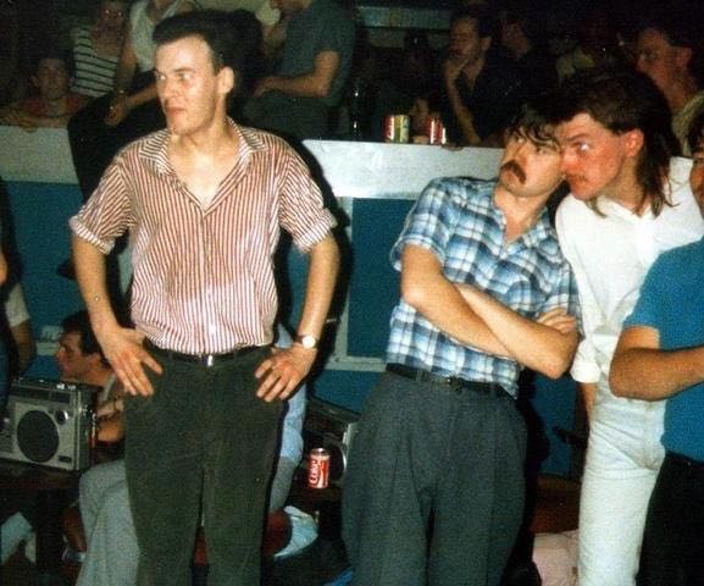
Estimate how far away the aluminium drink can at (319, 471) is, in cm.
370.5
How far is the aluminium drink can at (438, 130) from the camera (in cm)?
444.1
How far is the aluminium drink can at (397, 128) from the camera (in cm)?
430.5
